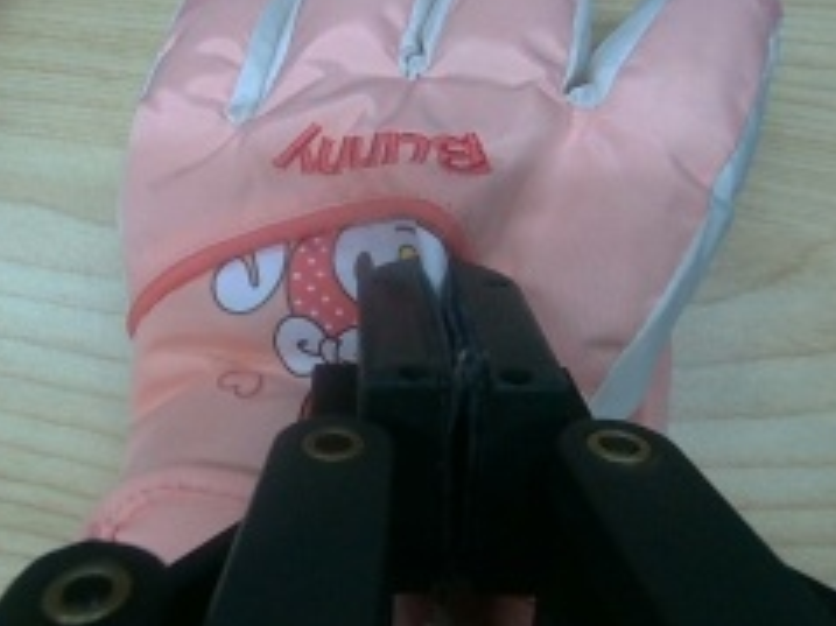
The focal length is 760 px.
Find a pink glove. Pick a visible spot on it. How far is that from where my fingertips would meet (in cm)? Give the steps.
Where the fingertips would meet: pixel (415, 337), depth ≈ 11.2 cm
Pink glove: pixel (390, 113), depth ≈ 13.7 cm
Forward = object depth - fingertip depth = 13.7 - 11.2 = 2.5 cm
Right of the fingertips ≈ -0.3 cm
Down from the fingertips ≈ -3.9 cm
Distance = sqrt(forward^2 + right^2 + down^2) = sqrt(2.5^2 + (-0.3)^2 + (-3.9)^2) = 4.6 cm
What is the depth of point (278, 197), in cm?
12.9
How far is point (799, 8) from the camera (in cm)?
18.3
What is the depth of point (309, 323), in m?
0.118
